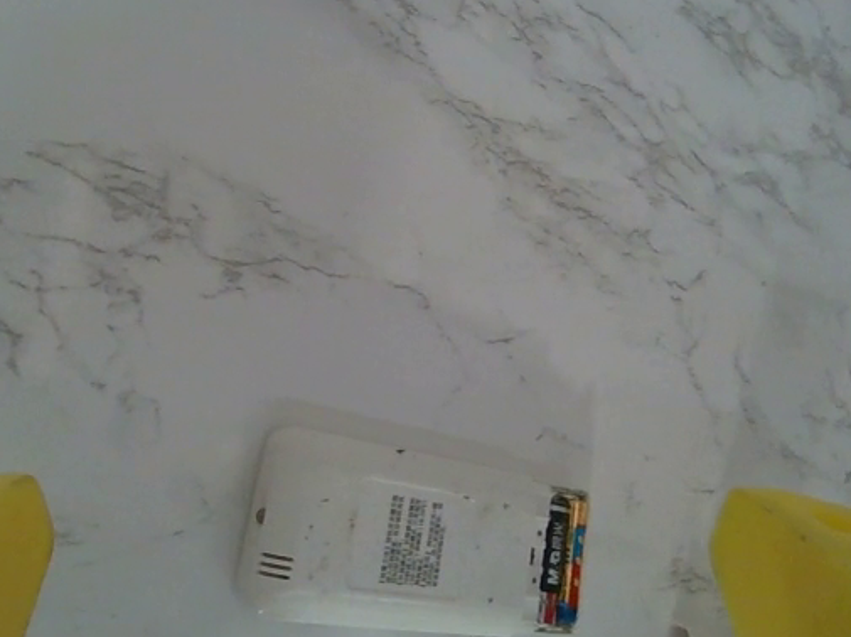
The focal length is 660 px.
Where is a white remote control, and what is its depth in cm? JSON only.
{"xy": [403, 538], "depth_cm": 19.8}
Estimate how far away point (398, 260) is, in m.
0.232
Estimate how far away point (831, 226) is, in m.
0.373
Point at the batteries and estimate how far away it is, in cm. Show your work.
Position in the image: (567, 560)
Edge pixels: (556, 629), (569, 489)
Apparent size = √((569 − 556)² + (629 − 489)²) = 141 px
Actual size ≈ 4.8 cm
Depth = focal length × actual size ÷ apparent size = 660 × 4.8 ÷ 141 = 22.5 cm
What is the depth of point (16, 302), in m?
0.174
